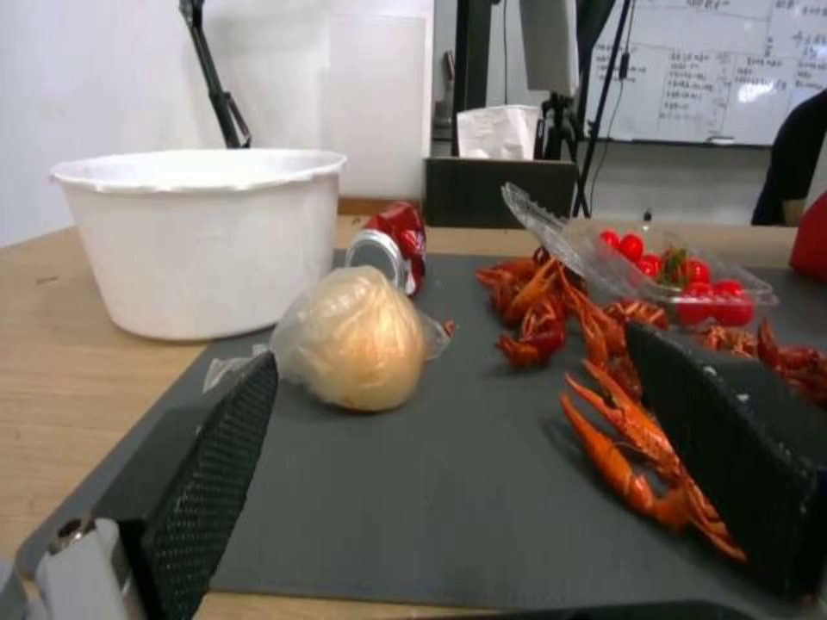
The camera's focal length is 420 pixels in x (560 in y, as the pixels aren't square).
Input: Now find how far the plastic-wrapped tan ball at (349,341) is from the white bowl at (205,242). Use centimeters. Digits only.
Output: 12.7
Input: For a two-finger grasp, how wide is the plastic-wrapped tan ball at (349,341), in centimeters? Digits only.
Output: 7.9
Input: For this photo, is the crushed red soda can at (388,244) or the plastic-wrapped tan ball at (349,341) closer to the camera?
Output: plastic-wrapped tan ball
Input: What is the depth value of the white bowl at (205,242), in centimeters? Digits only.
Output: 27.7
